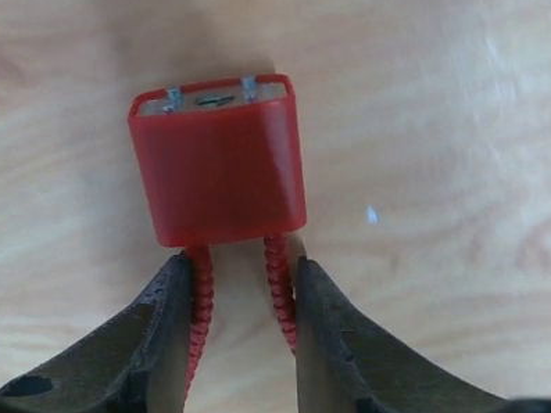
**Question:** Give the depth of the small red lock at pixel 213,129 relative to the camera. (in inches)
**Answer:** Close to 4.7 in.

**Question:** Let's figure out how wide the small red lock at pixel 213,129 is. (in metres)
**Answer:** Close to 0.033 m.

